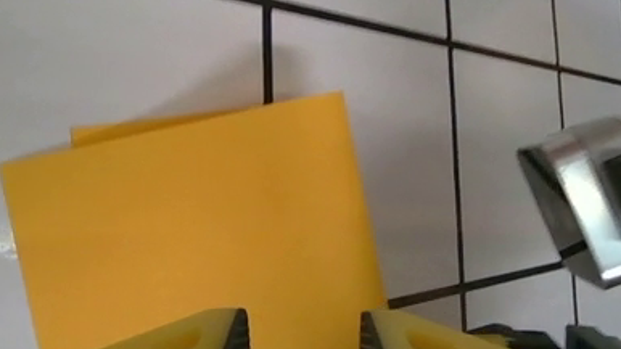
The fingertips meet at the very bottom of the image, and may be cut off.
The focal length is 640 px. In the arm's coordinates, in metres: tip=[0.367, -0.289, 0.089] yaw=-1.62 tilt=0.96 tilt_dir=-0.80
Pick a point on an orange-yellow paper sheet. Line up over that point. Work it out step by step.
Orange-yellow paper sheet: at (172, 219)
Where the gripper would land: (72, 295)
Gap right in the image ≈ 0.025 m
Gap up in the image ≈ 0.017 m
Image right, in the arm's axes = (cos(yaw), sin(yaw)) = (cos(-1.62), sin(-1.62)) = (-0.049, -0.999)
Image up, in the arm's axes = (-sin(yaw), cos(yaw)) = (0.999, -0.049)
Move = gap right × image right + gap up × image up = 0.025 × (-0.049, -0.999) + 0.017 × (0.999, -0.049) = (0.016, -0.026) m
Goal = tip + move = (0.367, -0.289) + (0.016, -0.026) = (0.383, -0.315) m
Length of the move = √(0.016² + (-0.026)²) = 0.031 m
Lined up already (within 0.02 m)? 0.031 ≥ 0.02, so no
